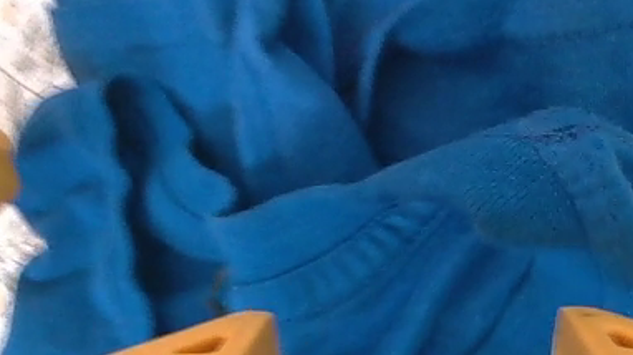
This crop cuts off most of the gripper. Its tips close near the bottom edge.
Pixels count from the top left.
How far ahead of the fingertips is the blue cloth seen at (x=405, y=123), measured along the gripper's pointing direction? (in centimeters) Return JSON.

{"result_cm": 6.1}

